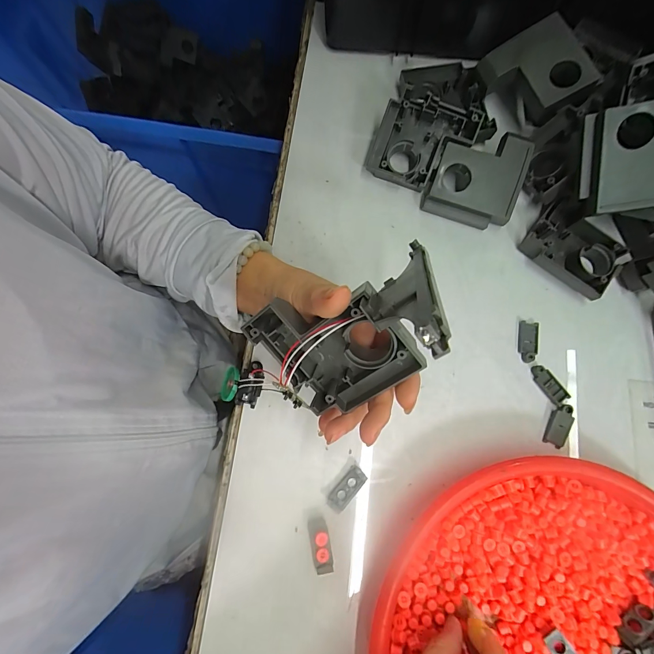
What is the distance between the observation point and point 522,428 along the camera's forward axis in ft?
0.917

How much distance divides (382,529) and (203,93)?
937mm

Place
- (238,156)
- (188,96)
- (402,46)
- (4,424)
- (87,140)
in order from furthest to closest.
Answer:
1. (188,96)
2. (238,156)
3. (402,46)
4. (87,140)
5. (4,424)

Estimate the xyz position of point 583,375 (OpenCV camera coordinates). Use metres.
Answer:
(0.217, 0.041, 0.289)

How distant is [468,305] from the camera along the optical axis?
299 millimetres

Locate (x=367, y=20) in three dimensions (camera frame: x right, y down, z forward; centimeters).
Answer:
(4.5, -34.4, 38.4)

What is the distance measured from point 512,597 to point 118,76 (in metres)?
1.080

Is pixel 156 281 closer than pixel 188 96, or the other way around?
pixel 156 281

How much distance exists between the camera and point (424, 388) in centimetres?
28.4

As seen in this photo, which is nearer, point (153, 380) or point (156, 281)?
point (153, 380)

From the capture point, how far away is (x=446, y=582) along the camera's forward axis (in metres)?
0.246

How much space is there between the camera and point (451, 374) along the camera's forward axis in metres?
0.287

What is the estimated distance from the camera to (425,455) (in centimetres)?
27.1

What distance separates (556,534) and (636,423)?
0.408 feet

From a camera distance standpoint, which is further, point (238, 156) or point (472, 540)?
point (238, 156)

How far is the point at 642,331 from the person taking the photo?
0.994 ft

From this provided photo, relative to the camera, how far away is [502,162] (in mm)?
292

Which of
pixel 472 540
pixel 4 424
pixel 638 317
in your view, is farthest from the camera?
pixel 638 317

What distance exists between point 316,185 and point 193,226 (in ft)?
0.380

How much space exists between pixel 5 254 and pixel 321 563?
0.266m

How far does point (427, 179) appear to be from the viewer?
31.1 centimetres

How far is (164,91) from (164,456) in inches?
36.12

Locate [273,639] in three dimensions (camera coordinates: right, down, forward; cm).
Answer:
(-3.9, 22.6, 24.7)
